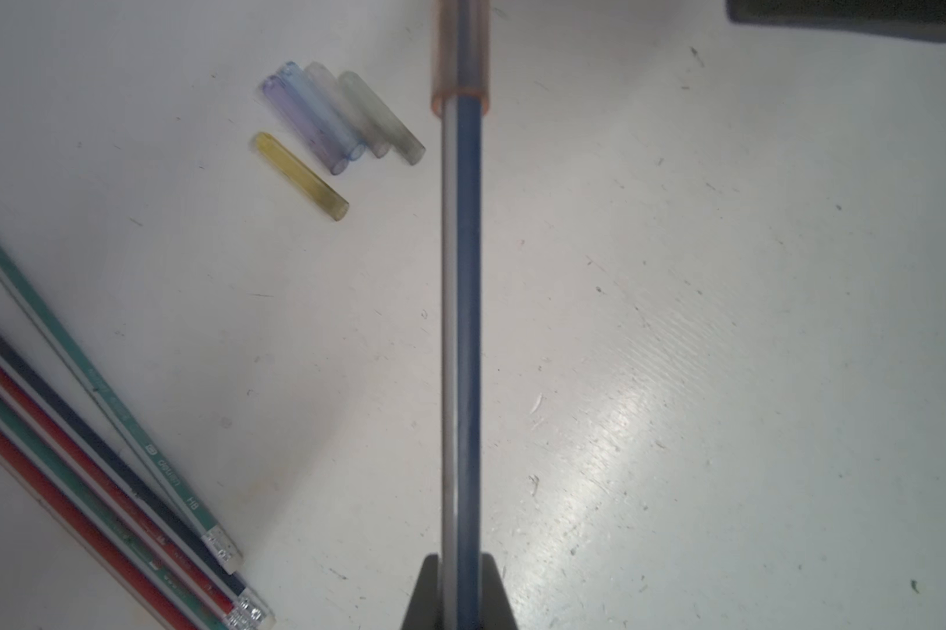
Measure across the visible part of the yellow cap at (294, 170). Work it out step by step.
Actual span ≈ 5.5 cm
Endpoints: (255, 136), (345, 215)
Span in the image = √((345 − 255)² + (215 − 136)²) = 120 px
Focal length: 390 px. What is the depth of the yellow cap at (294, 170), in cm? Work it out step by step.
Depth = focal length × actual span ÷ span in the image = 390 × 5.5 ÷ 120 = 17.9 cm
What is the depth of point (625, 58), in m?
0.21
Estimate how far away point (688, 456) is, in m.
0.20
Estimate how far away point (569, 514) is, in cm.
19.4
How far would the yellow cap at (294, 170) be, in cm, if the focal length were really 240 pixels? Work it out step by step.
Depth = focal length × actual span ÷ span in the image = 240 × 5.5 ÷ 120 = 11.0 cm
